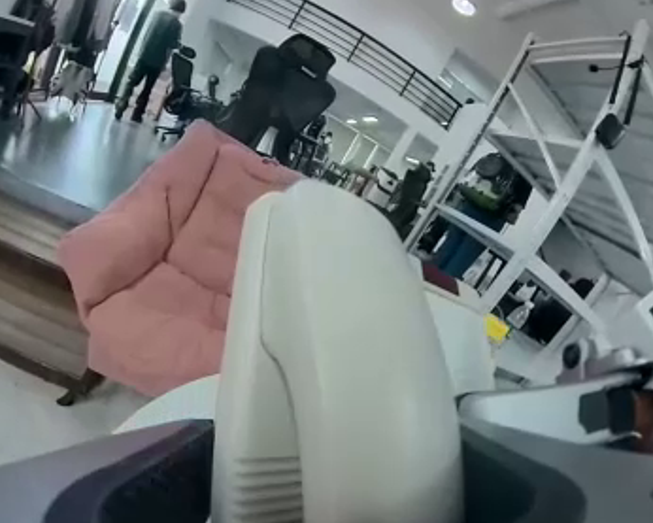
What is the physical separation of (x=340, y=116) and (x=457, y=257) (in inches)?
207.50

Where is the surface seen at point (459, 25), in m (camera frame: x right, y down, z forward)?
(3.088, -5.508, 5.190)

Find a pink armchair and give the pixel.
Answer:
(167, 246)

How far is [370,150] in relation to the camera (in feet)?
21.279

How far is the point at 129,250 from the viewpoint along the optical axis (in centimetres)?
61.7

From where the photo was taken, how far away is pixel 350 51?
5596 millimetres

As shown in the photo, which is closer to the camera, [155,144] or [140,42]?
[155,144]

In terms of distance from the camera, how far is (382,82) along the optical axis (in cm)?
592.3

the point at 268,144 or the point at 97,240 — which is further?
the point at 268,144

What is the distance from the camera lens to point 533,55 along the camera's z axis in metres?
1.001

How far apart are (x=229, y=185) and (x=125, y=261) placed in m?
0.464

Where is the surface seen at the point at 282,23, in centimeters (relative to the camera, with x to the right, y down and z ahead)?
(-95.3, -528.4, 522.2)

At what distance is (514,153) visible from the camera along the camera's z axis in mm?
1206

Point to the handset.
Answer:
[327,454]

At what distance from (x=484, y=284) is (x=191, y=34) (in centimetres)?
662.4

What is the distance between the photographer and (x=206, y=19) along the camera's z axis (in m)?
4.710

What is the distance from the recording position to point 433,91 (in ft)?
19.759

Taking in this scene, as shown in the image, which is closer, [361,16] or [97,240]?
[97,240]

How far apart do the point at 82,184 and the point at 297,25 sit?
20.693 feet
